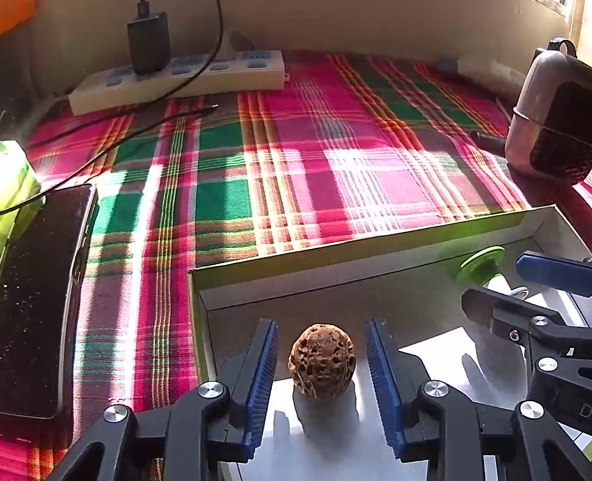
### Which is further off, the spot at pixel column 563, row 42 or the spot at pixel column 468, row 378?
That would be the spot at pixel column 563, row 42.

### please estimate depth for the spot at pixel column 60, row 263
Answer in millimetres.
The spot at pixel column 60, row 263 sits about 156 mm away.

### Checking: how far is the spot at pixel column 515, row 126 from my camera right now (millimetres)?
The camera is 237 mm from the spot at pixel column 515, row 126.

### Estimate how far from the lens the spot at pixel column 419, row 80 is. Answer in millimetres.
The depth is 393 mm.

